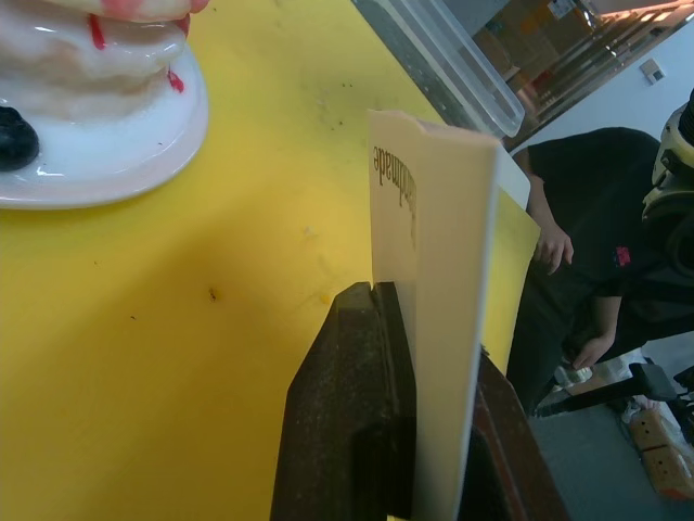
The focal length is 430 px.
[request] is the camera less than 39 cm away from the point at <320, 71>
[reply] yes
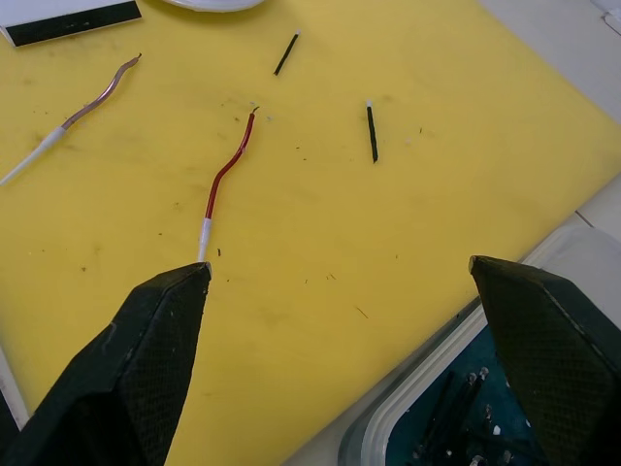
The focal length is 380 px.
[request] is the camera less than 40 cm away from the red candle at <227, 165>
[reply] yes
